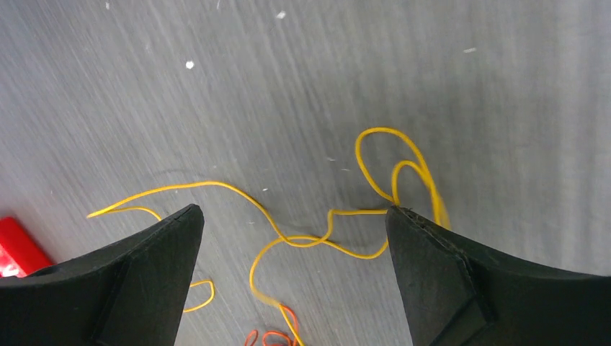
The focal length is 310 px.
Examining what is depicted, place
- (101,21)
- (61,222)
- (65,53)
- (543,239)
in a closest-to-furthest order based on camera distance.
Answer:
(543,239), (101,21), (65,53), (61,222)

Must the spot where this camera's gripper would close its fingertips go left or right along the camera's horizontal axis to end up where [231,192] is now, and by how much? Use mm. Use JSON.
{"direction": "left", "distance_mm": 44}

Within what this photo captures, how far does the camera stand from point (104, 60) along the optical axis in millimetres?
194

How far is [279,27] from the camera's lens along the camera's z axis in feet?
0.454

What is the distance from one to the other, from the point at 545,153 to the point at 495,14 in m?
0.056

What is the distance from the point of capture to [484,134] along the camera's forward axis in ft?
0.408

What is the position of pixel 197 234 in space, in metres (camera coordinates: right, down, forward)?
(-0.048, 0.027, 0.139)

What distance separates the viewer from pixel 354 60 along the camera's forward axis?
0.132 metres

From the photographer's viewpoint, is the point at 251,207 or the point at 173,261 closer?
the point at 173,261

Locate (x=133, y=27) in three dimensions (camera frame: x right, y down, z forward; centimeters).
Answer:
(-9.6, -8.2, 17.2)

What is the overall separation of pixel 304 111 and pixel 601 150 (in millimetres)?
117

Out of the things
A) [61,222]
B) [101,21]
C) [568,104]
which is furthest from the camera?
[61,222]

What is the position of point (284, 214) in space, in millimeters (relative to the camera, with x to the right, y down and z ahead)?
(-12, 25, 190)

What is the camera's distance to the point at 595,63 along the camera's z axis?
10.1 cm

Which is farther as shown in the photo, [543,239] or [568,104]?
[543,239]

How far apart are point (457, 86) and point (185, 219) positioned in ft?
0.390

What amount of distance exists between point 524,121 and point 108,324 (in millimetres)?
148

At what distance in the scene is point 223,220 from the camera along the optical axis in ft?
0.714

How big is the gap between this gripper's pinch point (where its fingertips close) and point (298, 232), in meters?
0.047

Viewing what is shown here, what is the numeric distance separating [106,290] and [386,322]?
172 mm

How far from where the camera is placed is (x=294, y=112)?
0.510ft

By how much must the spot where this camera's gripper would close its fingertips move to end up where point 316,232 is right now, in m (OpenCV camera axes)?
(0.010, 0.017, 0.037)

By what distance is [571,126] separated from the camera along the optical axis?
0.364 ft

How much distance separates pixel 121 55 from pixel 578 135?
0.754 feet

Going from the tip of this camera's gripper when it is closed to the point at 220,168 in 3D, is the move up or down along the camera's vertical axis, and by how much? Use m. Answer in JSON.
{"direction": "up", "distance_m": 0.022}

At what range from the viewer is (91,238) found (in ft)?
1.055

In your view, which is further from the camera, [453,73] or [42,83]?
[42,83]
